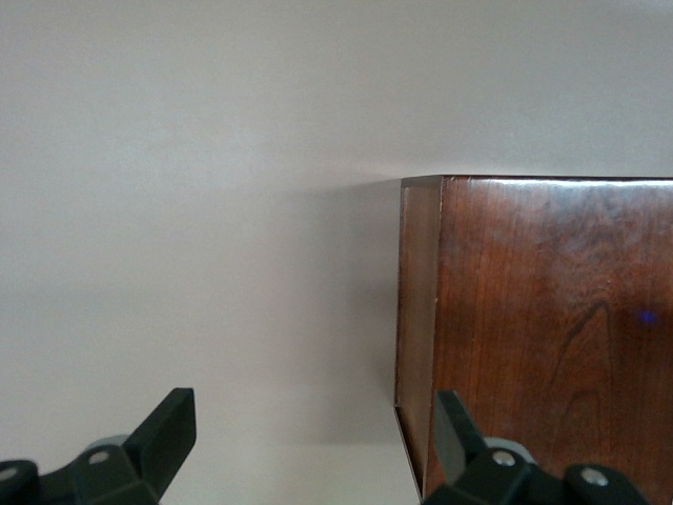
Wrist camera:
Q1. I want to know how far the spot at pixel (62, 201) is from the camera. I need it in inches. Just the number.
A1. 22.2

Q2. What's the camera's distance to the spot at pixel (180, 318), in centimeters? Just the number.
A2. 59.4

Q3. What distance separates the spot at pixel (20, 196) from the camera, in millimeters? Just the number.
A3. 560

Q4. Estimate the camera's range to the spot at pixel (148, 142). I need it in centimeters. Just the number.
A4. 55.1

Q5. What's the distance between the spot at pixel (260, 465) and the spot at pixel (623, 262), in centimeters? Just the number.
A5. 56.9

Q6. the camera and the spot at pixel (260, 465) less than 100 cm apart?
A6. yes

